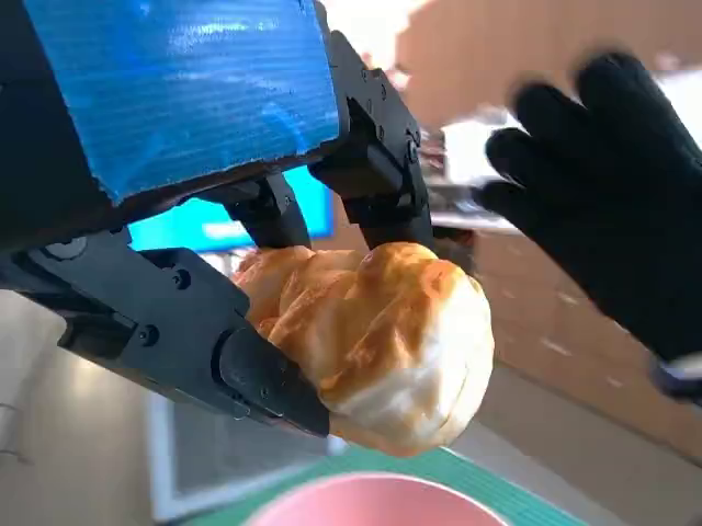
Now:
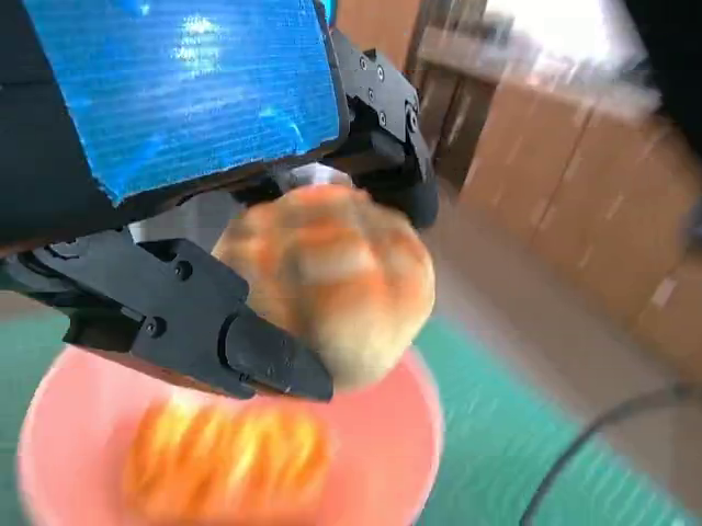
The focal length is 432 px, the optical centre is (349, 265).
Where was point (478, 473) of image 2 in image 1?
out of view
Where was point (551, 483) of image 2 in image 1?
out of view
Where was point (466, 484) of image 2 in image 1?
out of view
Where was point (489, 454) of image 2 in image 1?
out of view
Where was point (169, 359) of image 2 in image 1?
on the gripper
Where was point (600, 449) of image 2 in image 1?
out of view
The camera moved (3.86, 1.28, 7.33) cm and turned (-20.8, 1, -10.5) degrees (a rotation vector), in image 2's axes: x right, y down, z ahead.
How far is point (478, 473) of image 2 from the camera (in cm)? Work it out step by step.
Same point in image 1: out of view, so can't triangulate
Depth by eye ≈ 30.5 cm
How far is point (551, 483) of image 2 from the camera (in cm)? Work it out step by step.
Same point in image 1: out of view, so can't triangulate
Depth by eye ≈ 30.8 cm
